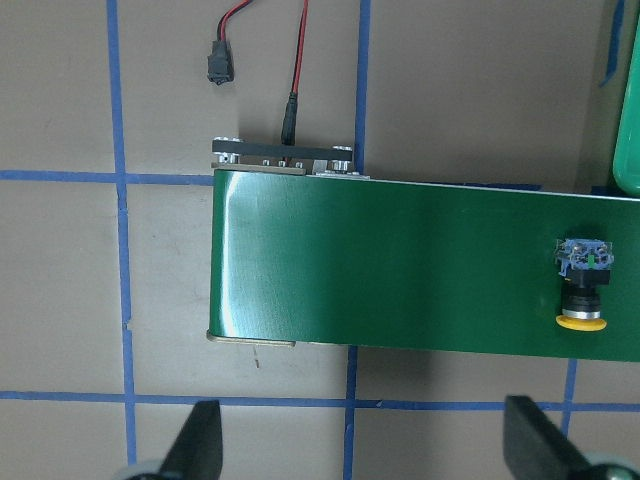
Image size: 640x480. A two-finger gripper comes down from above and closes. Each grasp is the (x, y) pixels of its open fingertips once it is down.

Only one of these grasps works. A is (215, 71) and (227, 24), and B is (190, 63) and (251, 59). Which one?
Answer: B

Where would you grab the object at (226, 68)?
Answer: [[199, 62], [242, 61]]

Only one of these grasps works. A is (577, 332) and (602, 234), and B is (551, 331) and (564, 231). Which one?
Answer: A

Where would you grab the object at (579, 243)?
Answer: [[580, 331], [591, 232]]

